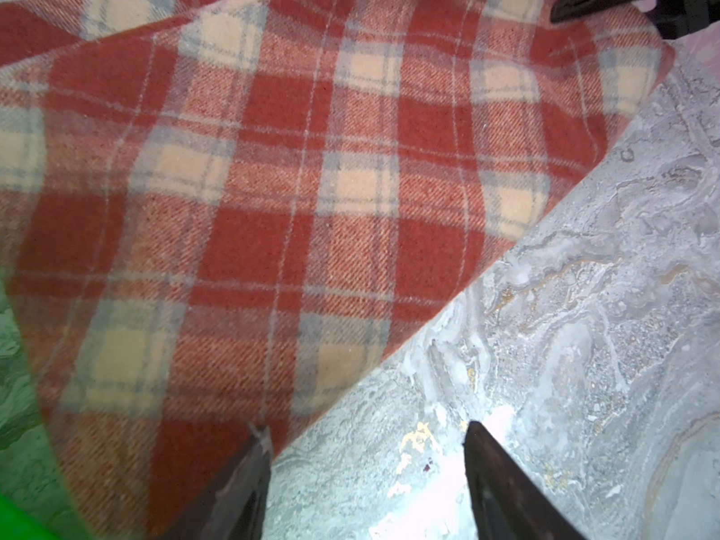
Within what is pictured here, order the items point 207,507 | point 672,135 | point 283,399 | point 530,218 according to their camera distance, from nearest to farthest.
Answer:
point 207,507 → point 283,399 → point 530,218 → point 672,135

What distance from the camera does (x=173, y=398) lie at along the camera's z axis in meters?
0.151

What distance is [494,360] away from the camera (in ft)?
0.614

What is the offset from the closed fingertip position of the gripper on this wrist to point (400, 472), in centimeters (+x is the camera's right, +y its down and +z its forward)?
(1.9, 5.5, 7.1)

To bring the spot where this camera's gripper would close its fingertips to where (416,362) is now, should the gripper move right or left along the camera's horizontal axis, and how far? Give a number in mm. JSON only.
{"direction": "right", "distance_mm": 31}

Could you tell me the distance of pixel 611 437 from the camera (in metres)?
0.186

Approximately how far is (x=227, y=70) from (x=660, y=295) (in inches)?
13.10

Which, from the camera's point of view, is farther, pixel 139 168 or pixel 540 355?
pixel 540 355

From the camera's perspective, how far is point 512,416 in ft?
0.595

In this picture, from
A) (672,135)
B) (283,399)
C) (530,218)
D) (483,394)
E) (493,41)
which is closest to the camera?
(283,399)

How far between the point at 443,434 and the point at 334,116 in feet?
0.640

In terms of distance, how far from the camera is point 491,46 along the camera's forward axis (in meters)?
0.226

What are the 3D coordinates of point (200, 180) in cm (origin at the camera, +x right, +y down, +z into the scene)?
(-9.0, -4.8, 17.4)

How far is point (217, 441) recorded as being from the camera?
149 millimetres

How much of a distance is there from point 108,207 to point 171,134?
0.168 feet

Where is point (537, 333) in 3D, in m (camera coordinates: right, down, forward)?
(0.116, 0.039, 0.195)

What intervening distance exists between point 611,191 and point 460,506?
9.29 inches

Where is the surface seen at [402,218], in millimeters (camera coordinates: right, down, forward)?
(26, -30, 186)

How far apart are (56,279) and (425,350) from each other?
0.653 ft

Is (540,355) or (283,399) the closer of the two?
(283,399)

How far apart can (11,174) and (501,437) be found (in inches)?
11.72

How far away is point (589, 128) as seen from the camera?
22.2 cm

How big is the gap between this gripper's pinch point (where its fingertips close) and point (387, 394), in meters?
0.082

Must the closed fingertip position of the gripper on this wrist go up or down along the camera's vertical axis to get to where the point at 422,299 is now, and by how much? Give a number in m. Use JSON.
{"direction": "up", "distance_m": 0.033}

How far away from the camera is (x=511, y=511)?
66mm

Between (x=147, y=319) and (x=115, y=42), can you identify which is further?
(x=115, y=42)

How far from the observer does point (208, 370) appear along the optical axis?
153mm
